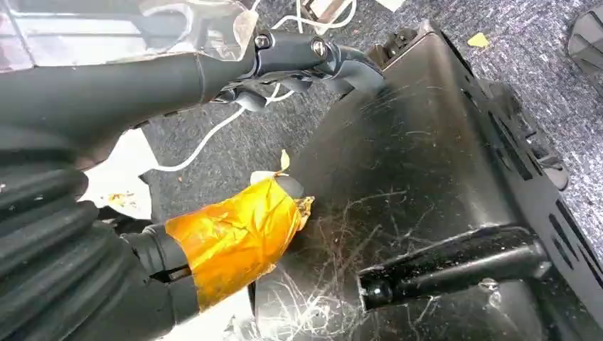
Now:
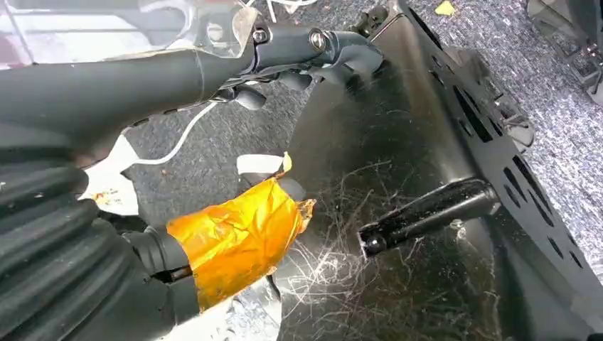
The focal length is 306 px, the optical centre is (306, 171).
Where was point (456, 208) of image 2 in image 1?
[487, 262]
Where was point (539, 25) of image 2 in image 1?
[580, 63]
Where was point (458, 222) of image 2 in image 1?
[490, 283]
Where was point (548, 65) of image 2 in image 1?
[588, 105]
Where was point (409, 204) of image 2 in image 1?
[425, 249]
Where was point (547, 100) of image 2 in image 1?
[586, 143]
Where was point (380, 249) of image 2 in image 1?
[383, 300]
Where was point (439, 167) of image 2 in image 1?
[467, 205]
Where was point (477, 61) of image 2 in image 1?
[509, 96]
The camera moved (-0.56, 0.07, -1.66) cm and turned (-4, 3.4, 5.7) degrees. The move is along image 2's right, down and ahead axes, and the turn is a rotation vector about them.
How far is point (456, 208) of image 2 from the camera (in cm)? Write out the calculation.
In image 1: (487, 262)
Lens distortion: small
Without the rotation = (487, 262) rotated by (4, -3.4, -5.7) degrees = (467, 220)
Shift in y = 220 - 208 = 12 px
Pixels from centre = 220 - 171 = 49 px
Depth = (focal length * move down - pixels from centre * move ahead) / shift = (306 * 0.07 - 49 * (-1.66)) / 12 = (21.42 - (-81.34)) / 12 = 102.76 / 12 = 8.6 cm
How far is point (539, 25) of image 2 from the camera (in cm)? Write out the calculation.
In image 1: (580, 63)
Lens distortion: small
Without the rotation = (580, 63) rotated by (4, -3.4, -5.7) degrees = (544, 19)
Shift in y = 19 - 25 = -6 px, too small to triangulate
Depth by eye: about 50.2 cm
